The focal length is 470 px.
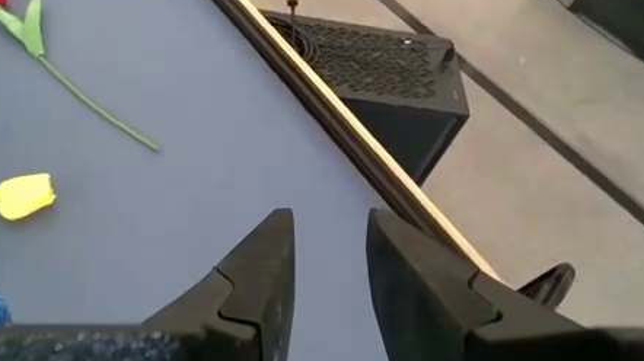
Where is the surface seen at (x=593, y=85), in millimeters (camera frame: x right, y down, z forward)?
(1231, -437, 2201)

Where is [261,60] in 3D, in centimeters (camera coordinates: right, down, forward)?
(-7.7, -15.1, 58.2)

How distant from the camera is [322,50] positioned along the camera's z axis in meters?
1.041

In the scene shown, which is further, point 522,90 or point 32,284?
point 522,90

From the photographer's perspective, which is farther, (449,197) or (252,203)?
(449,197)

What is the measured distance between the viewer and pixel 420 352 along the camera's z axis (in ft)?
0.249

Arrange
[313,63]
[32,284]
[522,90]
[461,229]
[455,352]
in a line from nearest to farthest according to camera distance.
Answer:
[455,352] → [32,284] → [313,63] → [461,229] → [522,90]

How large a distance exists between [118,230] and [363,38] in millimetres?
817

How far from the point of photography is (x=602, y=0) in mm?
2566

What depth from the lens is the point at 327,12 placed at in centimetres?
220.2

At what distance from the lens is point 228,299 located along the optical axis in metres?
0.064

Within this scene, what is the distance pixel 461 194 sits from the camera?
167.7cm

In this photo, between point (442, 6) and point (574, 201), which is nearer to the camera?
point (574, 201)

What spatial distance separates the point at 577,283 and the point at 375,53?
1037 millimetres

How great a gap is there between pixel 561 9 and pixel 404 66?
6.483 feet

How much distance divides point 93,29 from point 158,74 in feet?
0.364

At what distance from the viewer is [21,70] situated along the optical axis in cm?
49.7

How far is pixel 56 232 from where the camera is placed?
408 mm

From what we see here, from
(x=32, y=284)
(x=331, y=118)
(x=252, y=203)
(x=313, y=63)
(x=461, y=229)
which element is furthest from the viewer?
(x=461, y=229)

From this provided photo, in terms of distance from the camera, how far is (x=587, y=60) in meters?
2.315

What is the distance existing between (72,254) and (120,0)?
0.361 metres

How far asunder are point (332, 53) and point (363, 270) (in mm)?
694

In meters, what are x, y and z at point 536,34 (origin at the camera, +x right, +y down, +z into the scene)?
(1.064, -0.731, 2.376)
